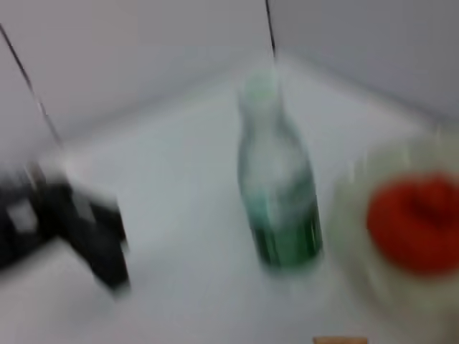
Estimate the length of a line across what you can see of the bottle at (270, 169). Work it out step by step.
Actual span ≈ 5.6 cm
Edges: (237, 176), (310, 162)
Apparent span = √((310 − 237)² + (176 − 162)²) = 74 px
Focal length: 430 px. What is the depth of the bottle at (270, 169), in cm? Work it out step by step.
Distance from the camera = focal length × actual span ÷ apparent span = 430 × 5.6 ÷ 74 = 32.5 cm
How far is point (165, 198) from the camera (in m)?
0.54
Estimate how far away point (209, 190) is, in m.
0.53
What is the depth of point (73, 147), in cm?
69.9
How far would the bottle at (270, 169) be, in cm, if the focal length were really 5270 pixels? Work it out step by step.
Distance from the camera = focal length × actual span ÷ apparent span = 5270 × 5.6 ÷ 74 = 398.8 cm
